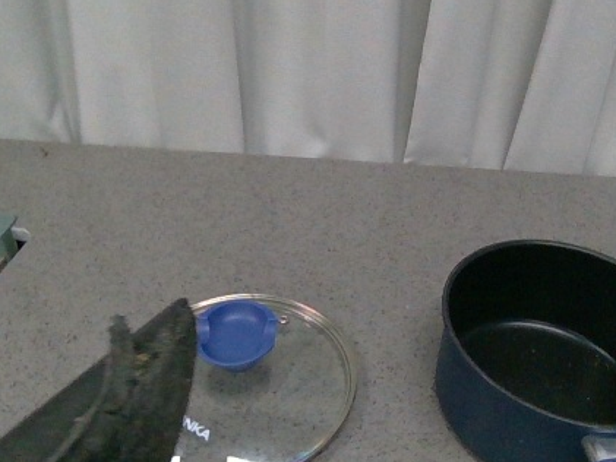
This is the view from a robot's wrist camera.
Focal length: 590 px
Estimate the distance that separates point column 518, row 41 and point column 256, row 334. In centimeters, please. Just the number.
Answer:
44.1
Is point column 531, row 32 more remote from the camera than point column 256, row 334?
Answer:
yes
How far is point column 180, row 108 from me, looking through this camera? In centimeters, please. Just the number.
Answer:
70.2
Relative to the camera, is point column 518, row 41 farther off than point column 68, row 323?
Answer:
yes
